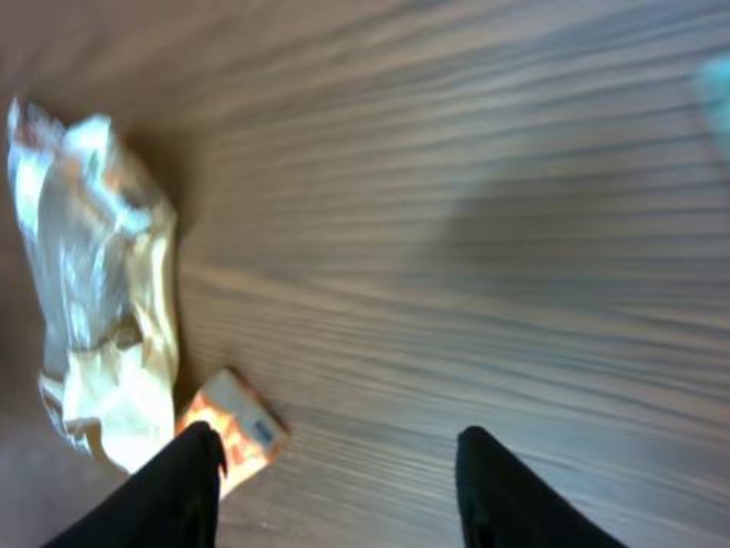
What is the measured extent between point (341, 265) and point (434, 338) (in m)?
0.054

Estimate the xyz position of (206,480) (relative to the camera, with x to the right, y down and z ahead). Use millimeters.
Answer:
(-27, 35, 83)

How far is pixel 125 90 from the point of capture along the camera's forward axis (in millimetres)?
252

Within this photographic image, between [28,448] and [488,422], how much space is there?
1.196 feet

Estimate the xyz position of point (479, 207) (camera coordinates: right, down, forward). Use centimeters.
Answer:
(4.6, -2.7, 20.0)

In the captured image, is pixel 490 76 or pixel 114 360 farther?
pixel 114 360

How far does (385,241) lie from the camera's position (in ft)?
0.718

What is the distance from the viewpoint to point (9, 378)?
36.3 centimetres

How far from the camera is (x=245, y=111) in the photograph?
229 mm

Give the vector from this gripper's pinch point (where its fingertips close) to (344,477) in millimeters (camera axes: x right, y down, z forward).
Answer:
(-8, 74, 168)

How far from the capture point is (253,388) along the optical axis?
0.271 meters

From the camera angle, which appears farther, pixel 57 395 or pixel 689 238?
pixel 57 395

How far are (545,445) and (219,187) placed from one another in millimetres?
193

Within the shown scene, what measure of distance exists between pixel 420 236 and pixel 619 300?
81 mm

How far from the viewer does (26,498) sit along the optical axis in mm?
401

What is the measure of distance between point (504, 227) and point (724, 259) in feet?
0.245

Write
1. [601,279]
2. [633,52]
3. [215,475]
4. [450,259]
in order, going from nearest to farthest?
1. [215,475]
2. [633,52]
3. [601,279]
4. [450,259]

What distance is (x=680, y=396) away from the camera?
0.190 meters

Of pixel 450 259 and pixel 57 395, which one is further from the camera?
pixel 57 395

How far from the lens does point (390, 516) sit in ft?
0.848

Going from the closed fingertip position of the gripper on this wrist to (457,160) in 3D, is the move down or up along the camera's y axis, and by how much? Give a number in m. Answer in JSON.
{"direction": "up", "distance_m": 0.080}

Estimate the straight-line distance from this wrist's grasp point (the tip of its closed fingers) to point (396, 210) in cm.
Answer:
13.5

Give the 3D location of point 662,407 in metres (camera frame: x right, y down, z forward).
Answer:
(0.115, 0.052, 0.194)

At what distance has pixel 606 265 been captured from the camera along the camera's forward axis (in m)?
0.188

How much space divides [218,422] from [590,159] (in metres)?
0.208

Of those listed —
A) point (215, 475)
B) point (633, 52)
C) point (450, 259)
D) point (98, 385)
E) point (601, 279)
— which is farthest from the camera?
point (98, 385)

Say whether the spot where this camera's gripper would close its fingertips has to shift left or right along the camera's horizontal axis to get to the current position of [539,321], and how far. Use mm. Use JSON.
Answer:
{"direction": "right", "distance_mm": 74}
